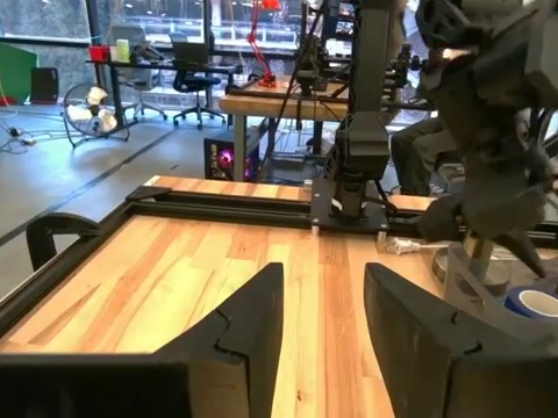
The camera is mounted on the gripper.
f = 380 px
Okay, how far behind the surface at (108, 359) does the surface at (347, 302) sit (centimeters)? Around 42 cm.
How far does the surface at (173, 87) lie from the point of view of this shot (centimeters)? Around 398 cm.
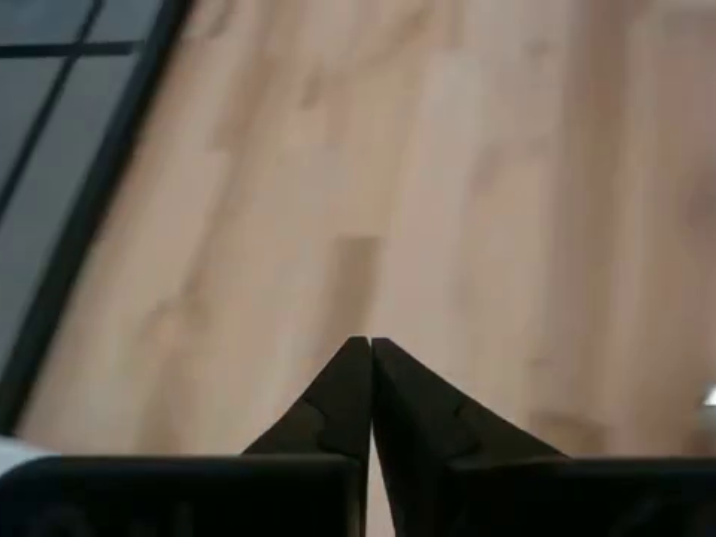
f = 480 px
Okay, how far behind the surface at (700, 430) does the surface at (190, 434) sit (centimeters)? Around 6 cm.
How far does the surface at (275, 223) lie from the point of view of this shot (centimeters)? Around 33 cm.
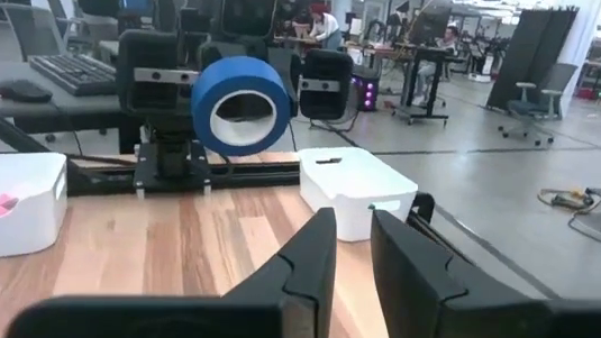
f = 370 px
Okay, how far behind the surface at (151, 177) does the surface at (591, 144) sit (centimeters)? Around 394 cm.
How far does the surface at (393, 156) lie from the point of view of this shot (centimeters)? Around 352 cm.
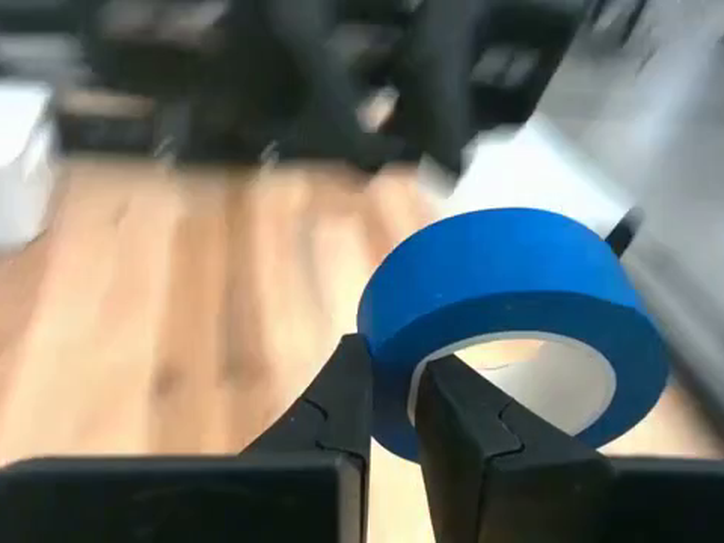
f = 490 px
Okay, how far behind the surface at (412, 394) does the surface at (643, 35) sit (centimeters)? Around 448 cm.
How far does the surface at (653, 374) lie from the point of view of this shot (centimeters)? Around 10 cm.
